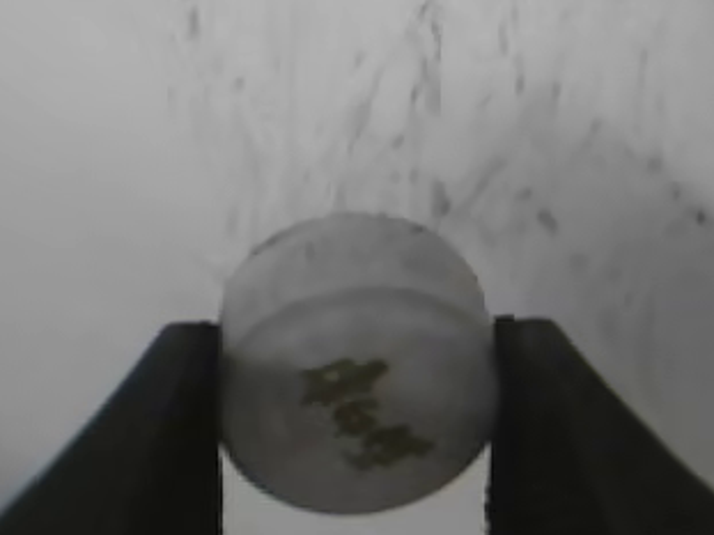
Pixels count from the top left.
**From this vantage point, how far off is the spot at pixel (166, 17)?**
Depth: 17 cm.

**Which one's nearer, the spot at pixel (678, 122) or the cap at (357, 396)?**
It looks like the cap at (357, 396) is nearer.

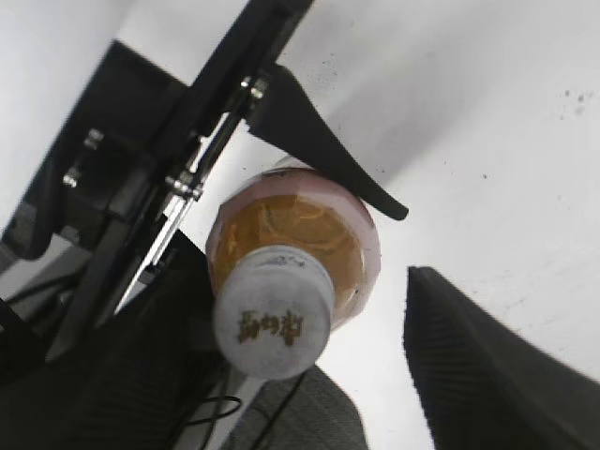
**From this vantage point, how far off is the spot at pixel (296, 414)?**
Depth: 117 cm.

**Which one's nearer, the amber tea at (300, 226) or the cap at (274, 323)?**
It looks like the cap is nearer.

